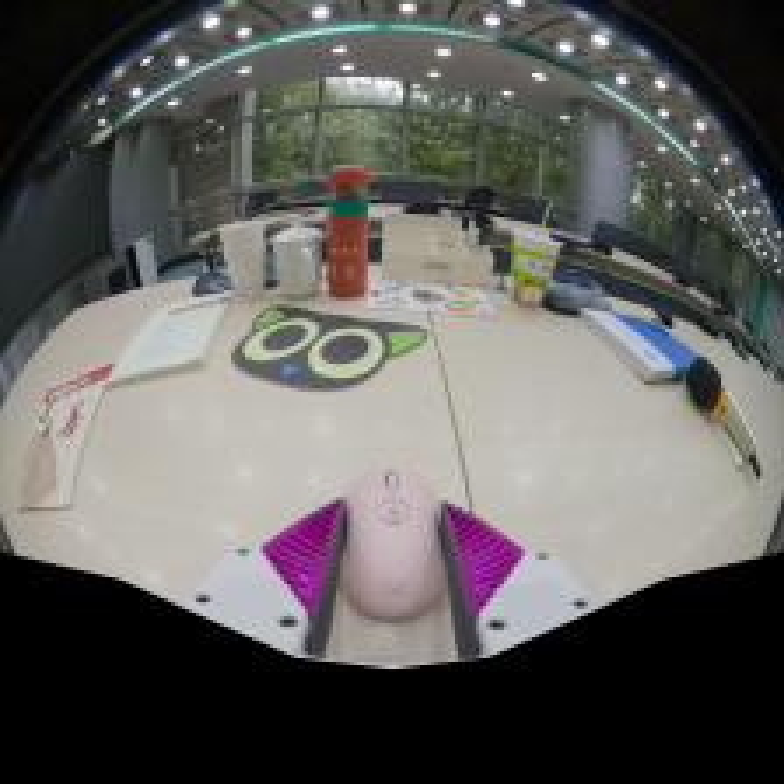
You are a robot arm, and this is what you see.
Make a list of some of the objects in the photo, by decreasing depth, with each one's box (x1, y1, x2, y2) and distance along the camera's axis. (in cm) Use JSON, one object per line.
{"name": "beige storage box", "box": [382, 214, 494, 287], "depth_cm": 56.5}
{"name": "colorful sticker sheet", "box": [368, 280, 494, 318], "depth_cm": 49.3}
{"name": "white mug", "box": [273, 220, 322, 298], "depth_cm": 41.8}
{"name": "white paper cup", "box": [220, 220, 266, 304], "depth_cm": 40.2}
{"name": "red thermos bottle", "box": [326, 164, 368, 298], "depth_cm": 37.0}
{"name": "white paper notebook", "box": [108, 294, 231, 385], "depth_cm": 36.1}
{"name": "black cat-shaped mouse pad", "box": [231, 308, 427, 392], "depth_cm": 35.6}

